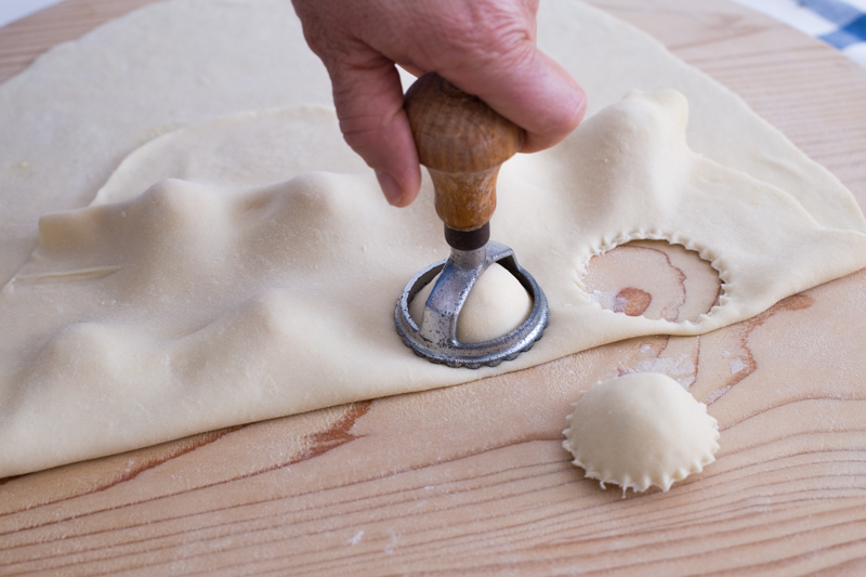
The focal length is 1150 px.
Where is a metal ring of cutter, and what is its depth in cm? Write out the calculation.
Location: (453, 302)
Opposite edges: (396, 322), (546, 298)
Span in the image = √((546 - 396)² + (322 - 298)²) = 152 px
Real span ≈ 6.2 cm
Distance = focal length × real span / span in the image = 1150 × 6.2 / 152 = 46.9 cm
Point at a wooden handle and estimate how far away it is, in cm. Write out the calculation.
Location: (460, 148)
Opposite edges: (436, 74), (483, 225)
Span in the image = √((483 - 436)² + (225 - 74)²) = 158 px
Real span ≈ 5.7 cm
Distance = focal length × real span / span in the image = 1150 × 5.7 / 158 = 41.5 cm
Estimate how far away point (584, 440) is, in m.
0.43
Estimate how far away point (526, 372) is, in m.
0.47
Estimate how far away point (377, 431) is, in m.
0.46
